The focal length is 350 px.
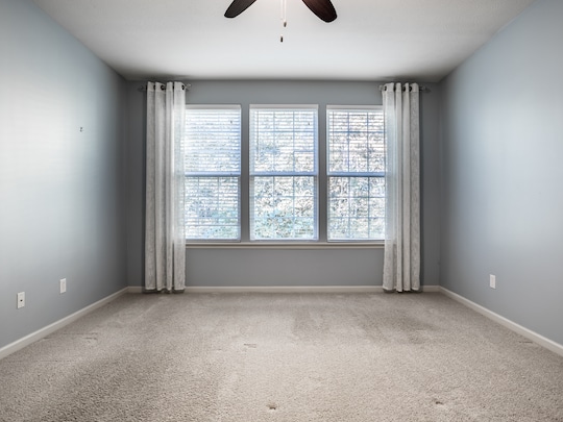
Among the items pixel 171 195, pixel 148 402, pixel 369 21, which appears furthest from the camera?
pixel 171 195

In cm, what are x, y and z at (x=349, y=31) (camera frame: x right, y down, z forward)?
(62, -162, 315)

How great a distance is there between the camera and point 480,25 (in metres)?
3.03

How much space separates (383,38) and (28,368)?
12.5 feet

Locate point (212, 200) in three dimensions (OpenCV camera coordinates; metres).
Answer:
(-0.87, -0.13, 4.40)

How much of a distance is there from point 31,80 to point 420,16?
3.18 metres

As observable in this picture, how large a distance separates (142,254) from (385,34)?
369 centimetres

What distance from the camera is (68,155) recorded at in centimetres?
324

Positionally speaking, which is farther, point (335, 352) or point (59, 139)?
point (59, 139)

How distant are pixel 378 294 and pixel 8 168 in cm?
379

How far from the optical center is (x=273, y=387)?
1.98m

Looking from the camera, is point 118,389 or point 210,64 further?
point 210,64

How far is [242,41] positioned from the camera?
3.36 metres

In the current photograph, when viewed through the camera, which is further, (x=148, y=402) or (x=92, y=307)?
(x=92, y=307)

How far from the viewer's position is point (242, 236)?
438cm

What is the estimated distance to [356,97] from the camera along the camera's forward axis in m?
4.39

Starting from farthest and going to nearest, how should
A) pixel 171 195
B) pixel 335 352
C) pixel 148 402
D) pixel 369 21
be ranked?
pixel 171 195
pixel 369 21
pixel 335 352
pixel 148 402

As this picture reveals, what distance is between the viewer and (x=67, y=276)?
10.5 feet

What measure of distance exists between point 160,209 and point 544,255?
12.7 feet

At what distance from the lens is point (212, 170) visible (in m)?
4.40

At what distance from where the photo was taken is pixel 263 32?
3.20m

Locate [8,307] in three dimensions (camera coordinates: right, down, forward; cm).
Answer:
(-194, 69, 253)

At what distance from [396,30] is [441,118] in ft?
5.36
